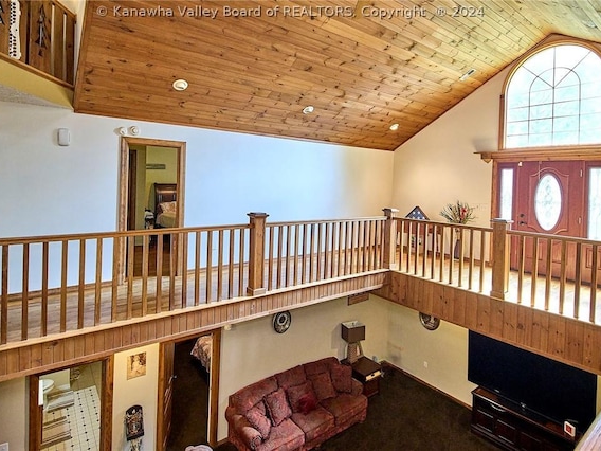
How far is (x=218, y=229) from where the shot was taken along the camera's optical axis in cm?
392

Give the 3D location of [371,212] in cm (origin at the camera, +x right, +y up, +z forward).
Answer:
(150, 28, 786)

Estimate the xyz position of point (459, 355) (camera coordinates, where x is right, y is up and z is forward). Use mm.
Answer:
(2786, -2271, 6588)

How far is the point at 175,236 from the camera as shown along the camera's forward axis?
387cm

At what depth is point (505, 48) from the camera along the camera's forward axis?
5.67 metres

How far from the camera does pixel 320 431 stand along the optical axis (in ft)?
17.5

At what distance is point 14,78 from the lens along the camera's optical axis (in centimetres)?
341

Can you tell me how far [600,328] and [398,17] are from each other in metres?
3.88

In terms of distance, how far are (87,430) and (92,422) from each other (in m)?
0.17

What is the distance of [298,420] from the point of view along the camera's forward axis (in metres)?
5.36

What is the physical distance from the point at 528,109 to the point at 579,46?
3.31 feet

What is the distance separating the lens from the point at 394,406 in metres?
6.44

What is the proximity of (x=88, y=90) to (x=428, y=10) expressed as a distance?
12.9 feet

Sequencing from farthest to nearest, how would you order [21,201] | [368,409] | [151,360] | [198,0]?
[368,409], [151,360], [21,201], [198,0]

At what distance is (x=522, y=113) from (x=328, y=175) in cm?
331

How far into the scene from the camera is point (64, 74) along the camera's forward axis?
13.6 ft

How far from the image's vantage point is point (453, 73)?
19.1 feet

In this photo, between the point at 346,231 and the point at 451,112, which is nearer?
the point at 346,231

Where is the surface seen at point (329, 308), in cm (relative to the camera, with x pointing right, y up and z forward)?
(52, -149, 667)

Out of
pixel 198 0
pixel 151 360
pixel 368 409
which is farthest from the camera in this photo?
pixel 368 409

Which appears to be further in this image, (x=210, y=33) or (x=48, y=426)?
(x=48, y=426)

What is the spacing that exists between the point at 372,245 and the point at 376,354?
3.13m

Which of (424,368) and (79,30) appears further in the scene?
(424,368)
